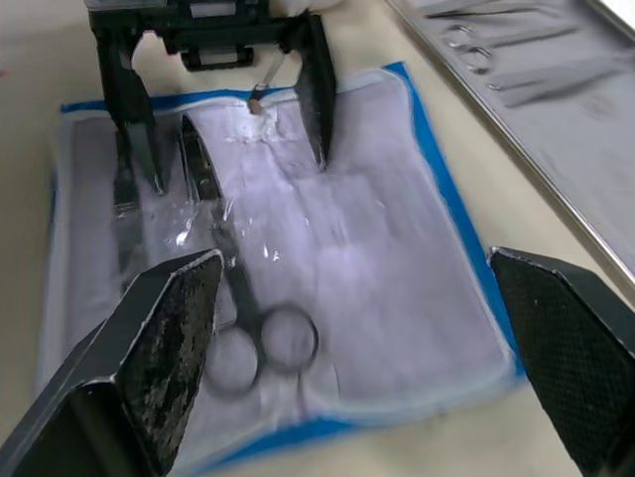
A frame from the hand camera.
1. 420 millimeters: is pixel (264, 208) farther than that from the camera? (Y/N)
N.
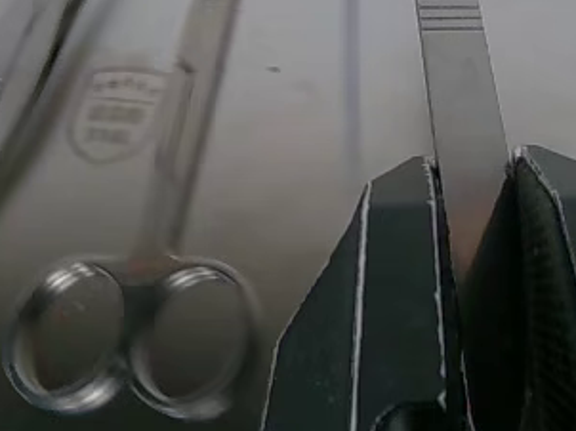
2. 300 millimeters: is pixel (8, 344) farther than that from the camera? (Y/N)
N.
